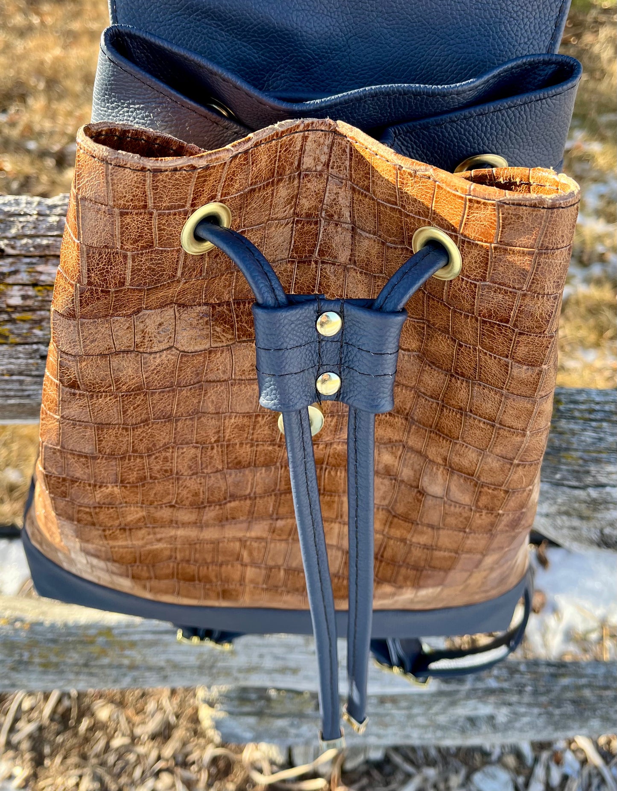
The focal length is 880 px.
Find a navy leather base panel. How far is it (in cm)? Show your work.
Position in the image: (267, 617)
Endpoints: (37, 589), (508, 625)
Size in pixels = √((508 − 37)² + (625 − 589)²) = 472 px
Real size ≈ 27.4 cm
Depth = focal length × real size ÷ size in pixels = 880 × 27.4 ÷ 472 = 51.1 cm
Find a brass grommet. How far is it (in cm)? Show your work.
Position in the image: (481, 162)
Endpoints: (454, 168), (506, 159)
Size in pixels = √((506 − 454)² + (168 − 159)²) = 53 px
Real size ≈ 2.6 cm
Depth = focal length × real size ÷ size in pixels = 880 × 2.6 ÷ 53 = 43.2 cm
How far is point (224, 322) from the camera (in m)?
0.400
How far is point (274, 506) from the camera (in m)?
0.466
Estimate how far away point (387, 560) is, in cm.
48.2
